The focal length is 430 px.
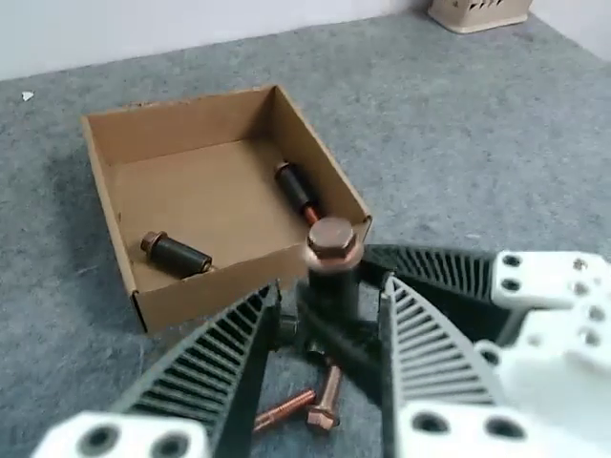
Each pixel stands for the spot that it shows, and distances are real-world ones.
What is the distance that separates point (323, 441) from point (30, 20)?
0.405 meters

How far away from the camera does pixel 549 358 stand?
11.3 centimetres

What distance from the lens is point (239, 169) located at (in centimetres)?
35.5

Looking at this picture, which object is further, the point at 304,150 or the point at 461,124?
the point at 461,124

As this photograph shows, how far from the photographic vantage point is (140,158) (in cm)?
34.3

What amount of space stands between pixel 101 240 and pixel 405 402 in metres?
0.271

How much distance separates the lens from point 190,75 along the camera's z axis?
427 millimetres

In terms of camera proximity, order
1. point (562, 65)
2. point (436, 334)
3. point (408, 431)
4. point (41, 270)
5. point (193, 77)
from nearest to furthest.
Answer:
point (408, 431)
point (436, 334)
point (41, 270)
point (193, 77)
point (562, 65)

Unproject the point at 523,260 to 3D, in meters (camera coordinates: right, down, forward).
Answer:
(0.072, 0.011, 0.142)

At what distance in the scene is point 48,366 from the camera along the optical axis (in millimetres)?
243

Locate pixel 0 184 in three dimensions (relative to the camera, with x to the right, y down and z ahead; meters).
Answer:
(-0.224, -0.032, 0.317)

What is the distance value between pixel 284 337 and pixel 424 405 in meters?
0.052

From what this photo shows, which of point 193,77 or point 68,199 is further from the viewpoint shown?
point 193,77

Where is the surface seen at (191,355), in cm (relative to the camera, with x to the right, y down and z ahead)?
(-2.6, 2.9, 9.8)

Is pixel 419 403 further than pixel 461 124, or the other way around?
pixel 461 124

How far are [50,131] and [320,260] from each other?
32.0 centimetres

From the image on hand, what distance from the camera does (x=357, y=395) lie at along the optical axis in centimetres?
25.5

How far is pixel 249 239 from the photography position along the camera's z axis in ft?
1.025

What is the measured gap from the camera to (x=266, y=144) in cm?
37.7

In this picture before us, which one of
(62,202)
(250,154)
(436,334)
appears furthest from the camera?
(250,154)

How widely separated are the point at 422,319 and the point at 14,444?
8.89 inches

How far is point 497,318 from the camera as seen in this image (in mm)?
137

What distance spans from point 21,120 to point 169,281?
20.9 cm
